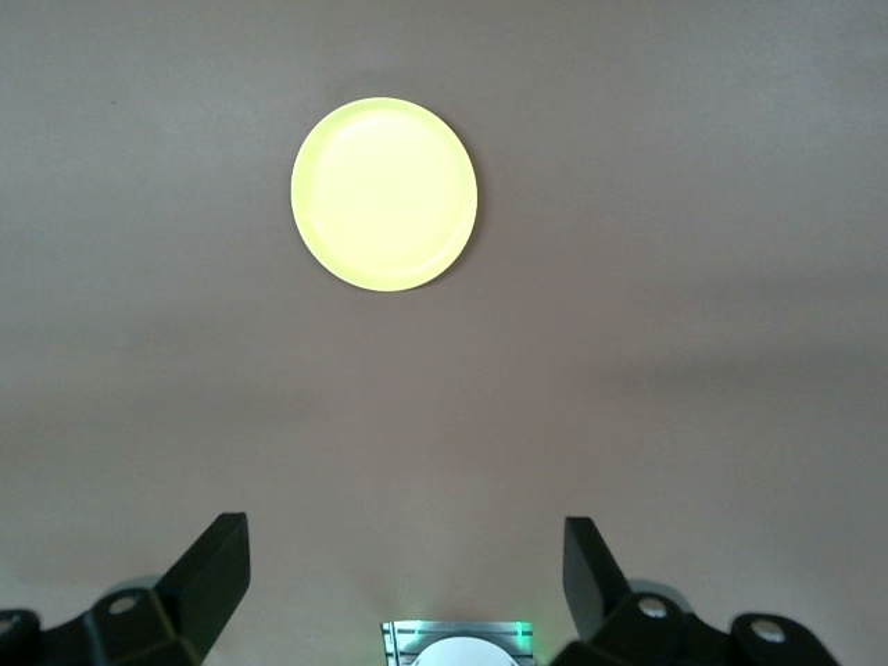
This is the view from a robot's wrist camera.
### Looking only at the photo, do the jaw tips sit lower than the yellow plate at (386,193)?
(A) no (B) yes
B

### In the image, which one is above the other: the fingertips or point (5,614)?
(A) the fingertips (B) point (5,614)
A

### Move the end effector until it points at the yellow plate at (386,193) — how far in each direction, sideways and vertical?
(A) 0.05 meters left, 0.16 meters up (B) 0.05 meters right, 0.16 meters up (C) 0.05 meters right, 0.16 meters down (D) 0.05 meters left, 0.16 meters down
A

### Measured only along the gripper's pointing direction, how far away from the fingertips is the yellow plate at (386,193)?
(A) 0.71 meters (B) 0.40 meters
B

